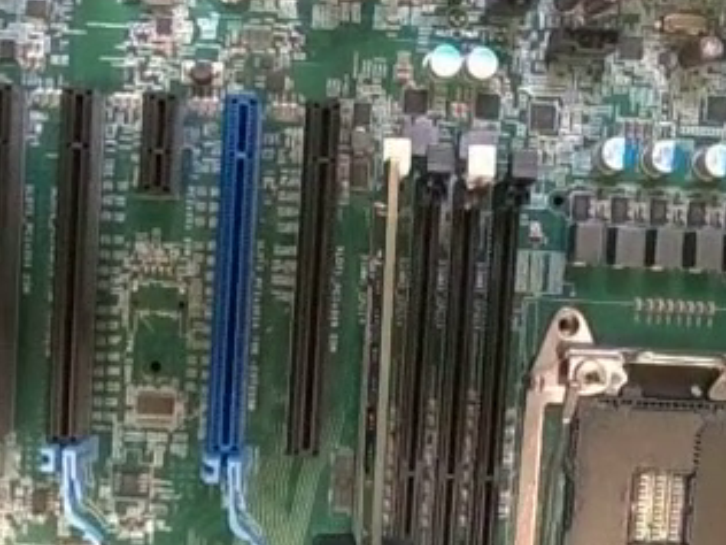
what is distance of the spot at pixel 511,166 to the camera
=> 21.9 cm
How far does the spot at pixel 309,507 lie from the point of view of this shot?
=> 23.5 cm
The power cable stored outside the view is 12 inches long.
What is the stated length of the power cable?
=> 12 inches
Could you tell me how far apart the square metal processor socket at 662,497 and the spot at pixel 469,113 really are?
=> 11.3 cm
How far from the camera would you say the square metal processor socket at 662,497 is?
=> 24.4 cm
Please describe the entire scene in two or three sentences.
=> The photograph shows a close view of a green circuit board populated with many small electronic components. Several long black slots and one blue slot run vertically across the left and centre, with narrower memory slots beside them. A metal-framed processor socket is partly visible at the lower right, below a row of cylindrical capacitors.
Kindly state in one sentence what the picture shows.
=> The picture shows a green computer circuit board with vertical expansion slots, memory slots and part of a processor socket.
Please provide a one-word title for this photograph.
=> Motherboard
